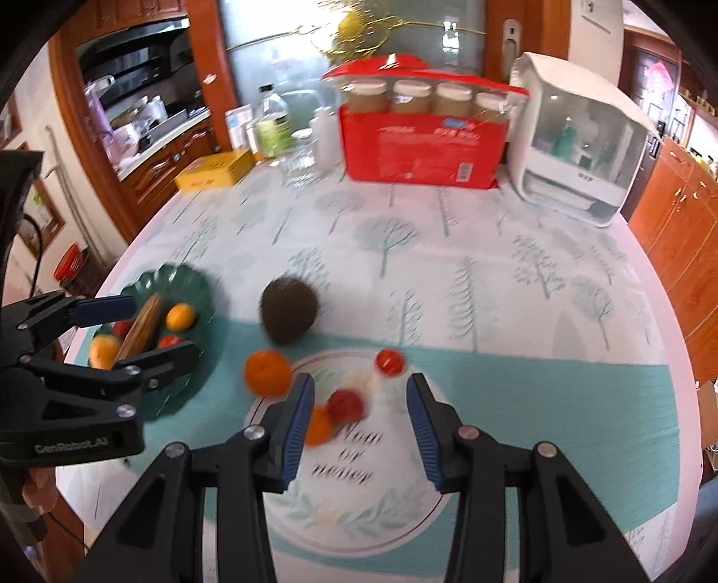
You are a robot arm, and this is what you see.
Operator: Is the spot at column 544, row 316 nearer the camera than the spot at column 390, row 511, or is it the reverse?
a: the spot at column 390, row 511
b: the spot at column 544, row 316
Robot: a
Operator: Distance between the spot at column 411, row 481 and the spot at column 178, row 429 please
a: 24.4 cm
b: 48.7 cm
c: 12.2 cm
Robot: a
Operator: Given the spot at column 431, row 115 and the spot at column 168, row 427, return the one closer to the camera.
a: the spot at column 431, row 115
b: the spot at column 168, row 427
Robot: b
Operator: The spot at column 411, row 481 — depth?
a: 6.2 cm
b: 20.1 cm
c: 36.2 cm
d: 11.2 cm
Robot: b
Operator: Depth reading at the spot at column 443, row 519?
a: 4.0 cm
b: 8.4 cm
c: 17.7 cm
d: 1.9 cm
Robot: c
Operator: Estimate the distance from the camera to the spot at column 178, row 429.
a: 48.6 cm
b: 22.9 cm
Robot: b
